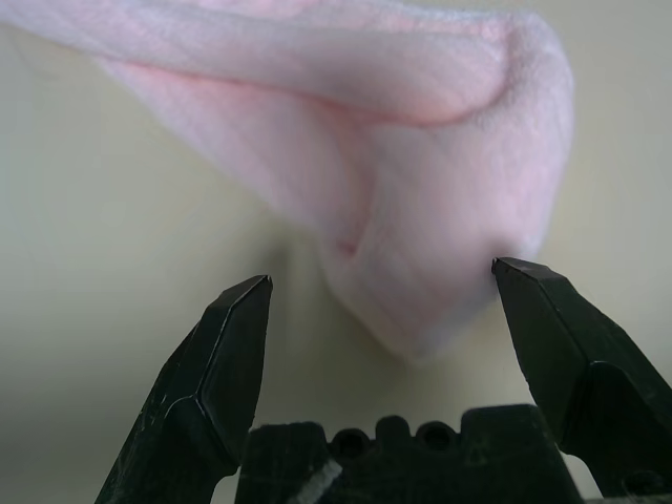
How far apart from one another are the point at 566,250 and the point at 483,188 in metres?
0.047

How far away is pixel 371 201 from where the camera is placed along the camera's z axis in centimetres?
14.9

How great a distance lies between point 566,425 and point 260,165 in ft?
0.439

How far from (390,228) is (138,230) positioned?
10.2 centimetres

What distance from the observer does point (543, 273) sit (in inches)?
4.10

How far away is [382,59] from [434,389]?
12.4 centimetres

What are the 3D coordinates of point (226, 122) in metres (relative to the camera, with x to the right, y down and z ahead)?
(-0.043, -0.054, 0.170)

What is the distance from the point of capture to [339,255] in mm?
158

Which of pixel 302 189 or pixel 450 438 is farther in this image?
pixel 302 189

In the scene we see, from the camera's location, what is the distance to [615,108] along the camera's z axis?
16.7cm

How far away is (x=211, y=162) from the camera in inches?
6.76

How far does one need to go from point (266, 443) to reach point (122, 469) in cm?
2.3

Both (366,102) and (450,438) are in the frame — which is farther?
(366,102)

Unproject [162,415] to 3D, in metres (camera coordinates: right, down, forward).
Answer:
(-0.029, 0.028, 0.071)

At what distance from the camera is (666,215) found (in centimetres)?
15.7

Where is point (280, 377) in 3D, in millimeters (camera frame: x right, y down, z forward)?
(-19, 46, 153)

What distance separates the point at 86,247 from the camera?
168mm

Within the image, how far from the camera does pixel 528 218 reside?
0.142m

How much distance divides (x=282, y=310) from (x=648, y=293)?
5.36 inches

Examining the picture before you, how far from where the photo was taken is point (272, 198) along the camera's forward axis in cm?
16.7
